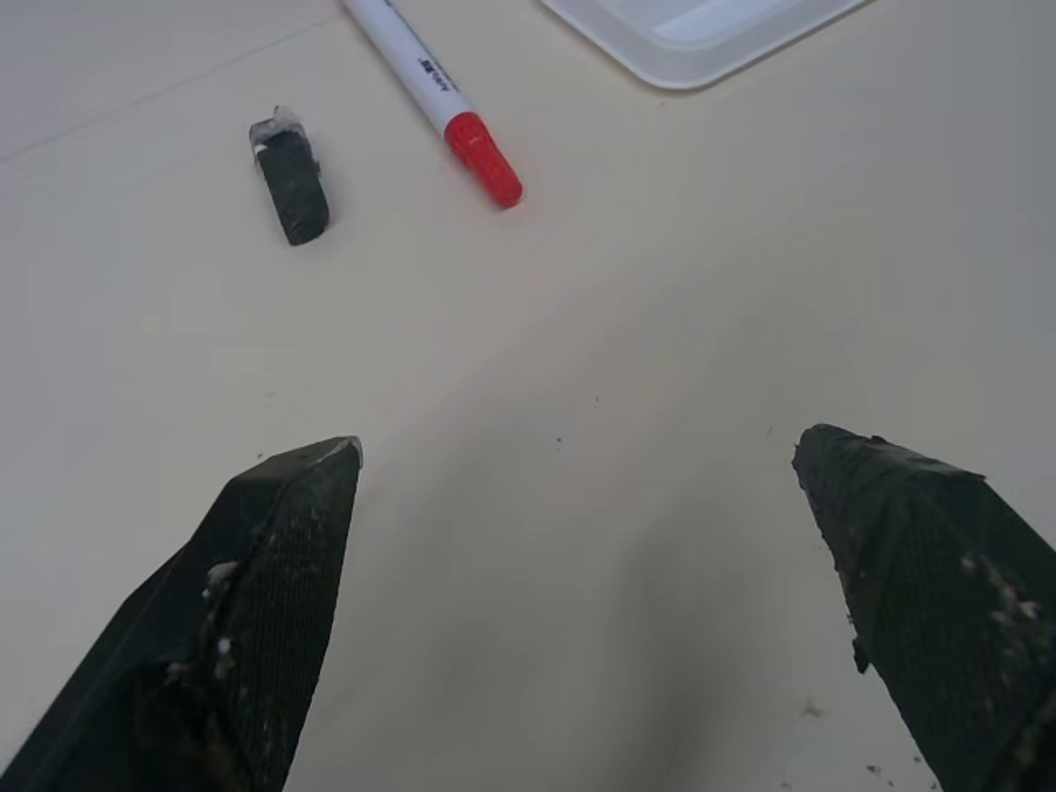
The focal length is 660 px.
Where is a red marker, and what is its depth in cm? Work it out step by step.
Pixel: (383, 23)
Opposite edges: (421, 108), (454, 84)
Size in the image = sqrt((454 - 421)^2 + (108 - 84)^2) = 41 px
Actual size: about 1.4 cm
Distance = focal length * actual size / size in the image = 660 * 1.4 / 41 = 22.5 cm
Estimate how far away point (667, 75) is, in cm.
23.3
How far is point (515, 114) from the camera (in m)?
0.23
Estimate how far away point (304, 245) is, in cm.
19.8
